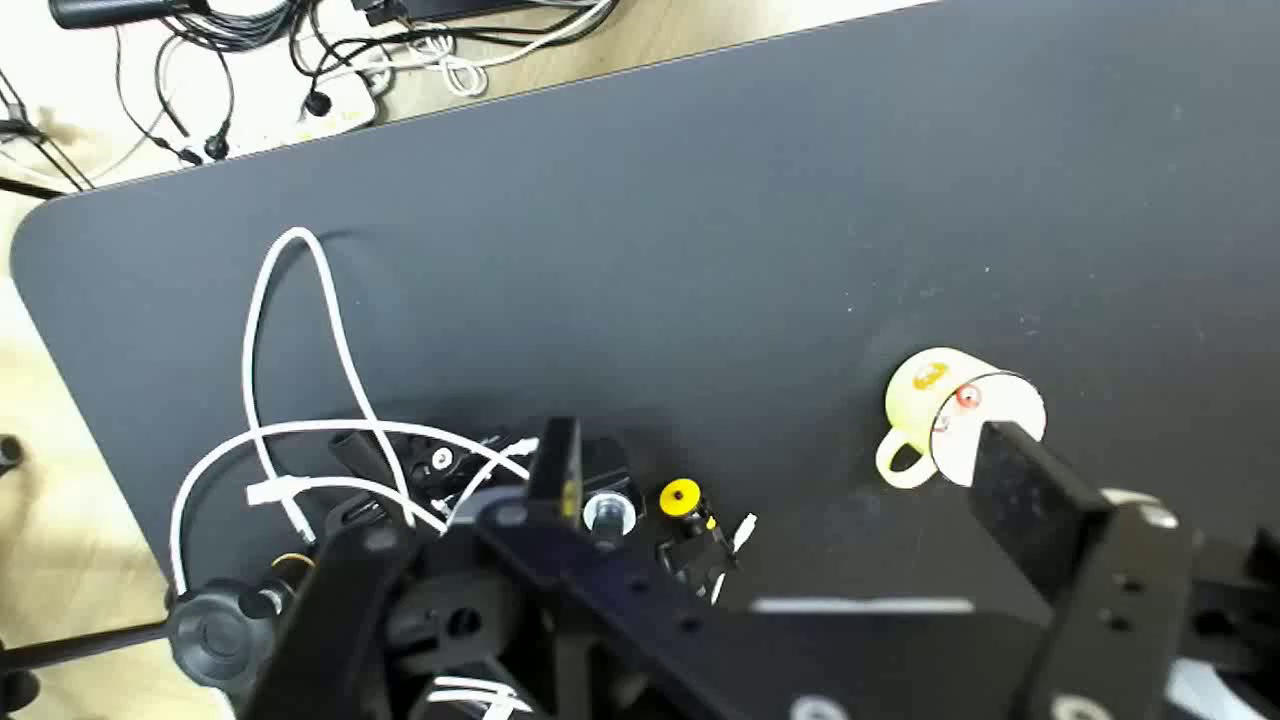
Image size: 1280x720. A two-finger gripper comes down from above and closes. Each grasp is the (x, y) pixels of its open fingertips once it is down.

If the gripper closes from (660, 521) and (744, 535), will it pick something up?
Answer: Yes

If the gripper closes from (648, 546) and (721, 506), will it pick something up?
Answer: Yes

